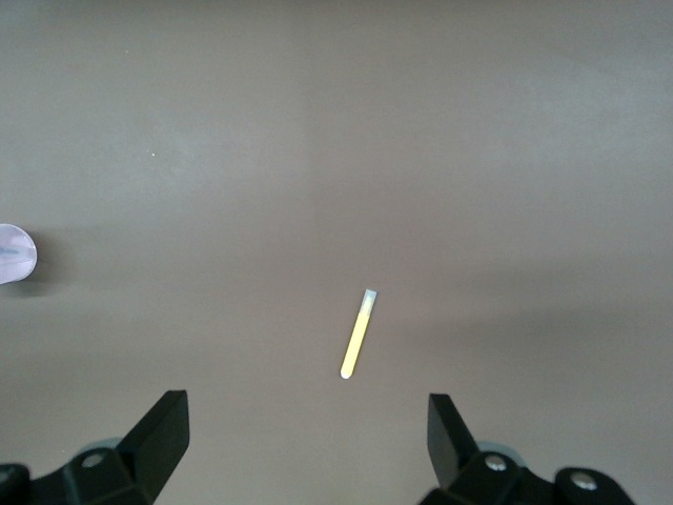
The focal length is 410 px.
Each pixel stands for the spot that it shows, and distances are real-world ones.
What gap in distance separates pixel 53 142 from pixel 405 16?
50.5 centimetres

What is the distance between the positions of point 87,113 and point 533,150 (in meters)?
0.605

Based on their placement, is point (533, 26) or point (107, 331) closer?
point (533, 26)

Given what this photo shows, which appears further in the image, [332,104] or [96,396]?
[96,396]

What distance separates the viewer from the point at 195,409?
1.962 feet

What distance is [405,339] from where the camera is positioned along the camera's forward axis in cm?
57.8

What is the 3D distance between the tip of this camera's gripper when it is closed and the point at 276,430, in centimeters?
48.7

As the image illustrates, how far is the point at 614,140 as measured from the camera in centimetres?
53.7

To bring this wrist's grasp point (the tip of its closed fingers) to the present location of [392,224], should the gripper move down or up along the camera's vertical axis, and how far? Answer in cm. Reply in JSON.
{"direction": "up", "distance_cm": 10.0}

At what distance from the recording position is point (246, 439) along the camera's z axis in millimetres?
602

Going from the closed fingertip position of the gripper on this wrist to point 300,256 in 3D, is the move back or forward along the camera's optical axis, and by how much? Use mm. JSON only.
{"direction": "forward", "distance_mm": 402}

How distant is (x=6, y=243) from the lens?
531 mm

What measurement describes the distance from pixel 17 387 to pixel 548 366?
77.9cm

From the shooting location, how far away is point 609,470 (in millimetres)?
595

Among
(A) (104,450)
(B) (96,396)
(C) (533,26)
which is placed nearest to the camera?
(A) (104,450)

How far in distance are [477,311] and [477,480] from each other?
500 mm

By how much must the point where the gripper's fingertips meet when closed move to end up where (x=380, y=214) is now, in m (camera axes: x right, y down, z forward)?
(0.067, -0.114, 0.393)

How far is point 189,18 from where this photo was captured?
53.0 cm

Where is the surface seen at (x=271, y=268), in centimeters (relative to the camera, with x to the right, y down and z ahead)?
(-9.4, 2.0, 56.9)

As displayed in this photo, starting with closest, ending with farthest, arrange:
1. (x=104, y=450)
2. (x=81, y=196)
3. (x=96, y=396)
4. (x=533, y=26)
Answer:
(x=104, y=450) → (x=533, y=26) → (x=81, y=196) → (x=96, y=396)

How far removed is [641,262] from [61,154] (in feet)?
2.674

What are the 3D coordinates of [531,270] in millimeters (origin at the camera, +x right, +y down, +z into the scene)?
(267, 23, 561)

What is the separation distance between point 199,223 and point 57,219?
20.3 centimetres

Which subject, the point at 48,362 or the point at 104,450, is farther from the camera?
the point at 48,362

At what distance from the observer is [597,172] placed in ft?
1.780

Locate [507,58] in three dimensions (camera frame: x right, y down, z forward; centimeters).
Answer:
(22.0, -25.6, 52.8)

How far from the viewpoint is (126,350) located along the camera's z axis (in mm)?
589
